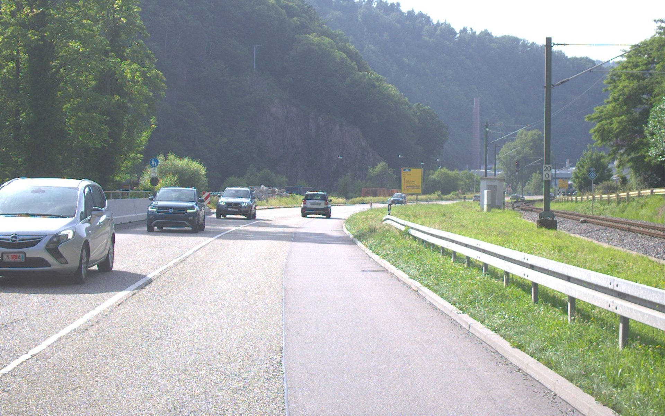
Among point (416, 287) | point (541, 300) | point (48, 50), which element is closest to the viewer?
point (541, 300)

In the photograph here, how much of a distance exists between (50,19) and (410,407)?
53.0 metres

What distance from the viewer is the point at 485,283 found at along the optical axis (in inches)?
679

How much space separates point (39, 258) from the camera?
18268 mm

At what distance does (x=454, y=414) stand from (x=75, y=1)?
52.5 metres

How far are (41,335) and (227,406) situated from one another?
4485 mm

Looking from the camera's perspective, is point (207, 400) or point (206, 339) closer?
point (207, 400)

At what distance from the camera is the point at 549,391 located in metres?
9.02

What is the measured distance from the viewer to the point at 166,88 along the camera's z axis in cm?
6823

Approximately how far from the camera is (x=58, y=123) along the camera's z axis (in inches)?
2310

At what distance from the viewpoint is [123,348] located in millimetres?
11405

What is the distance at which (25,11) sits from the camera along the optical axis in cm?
5840

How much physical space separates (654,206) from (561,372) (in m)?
57.6

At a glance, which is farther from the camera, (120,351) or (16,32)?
(16,32)

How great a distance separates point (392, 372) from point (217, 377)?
1455 millimetres

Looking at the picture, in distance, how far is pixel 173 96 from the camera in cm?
7019

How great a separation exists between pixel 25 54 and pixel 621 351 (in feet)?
191

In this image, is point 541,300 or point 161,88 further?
point 161,88

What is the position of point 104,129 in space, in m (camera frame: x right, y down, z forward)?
(-11.36, -3.73, 59.66)

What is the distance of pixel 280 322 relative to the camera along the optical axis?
13.8m

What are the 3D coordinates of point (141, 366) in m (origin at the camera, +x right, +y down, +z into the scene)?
(-1.65, 1.41, 10.37)

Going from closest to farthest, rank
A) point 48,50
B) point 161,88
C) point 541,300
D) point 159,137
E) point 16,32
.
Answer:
1. point 541,300
2. point 16,32
3. point 48,50
4. point 161,88
5. point 159,137

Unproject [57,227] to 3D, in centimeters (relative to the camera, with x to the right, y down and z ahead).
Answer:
(-431, 37, 1874)
